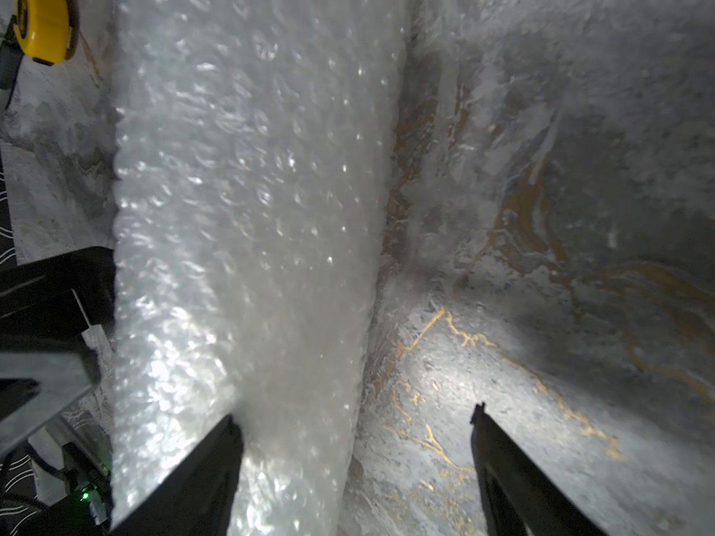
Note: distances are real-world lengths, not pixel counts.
How far is point (158, 429) to point (502, 517)? roughly 10.5cm
How far into the scene is point (465, 74), counting from the camera? Looks like 10.9cm.
In this picture, how far from the camera is point (502, 517)? Depth: 8.0cm.
Depth check: is point (411, 291) in front of point (158, 429) from the camera's point of view? No
